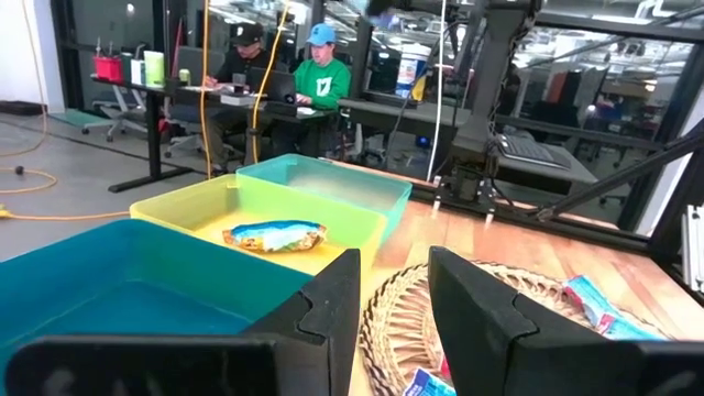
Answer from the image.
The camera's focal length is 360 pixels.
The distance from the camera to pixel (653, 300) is 1.7 ft.
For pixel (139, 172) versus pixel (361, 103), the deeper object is pixel (139, 172).
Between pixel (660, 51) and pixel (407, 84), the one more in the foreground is pixel (407, 84).
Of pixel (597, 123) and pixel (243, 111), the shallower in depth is pixel (243, 111).
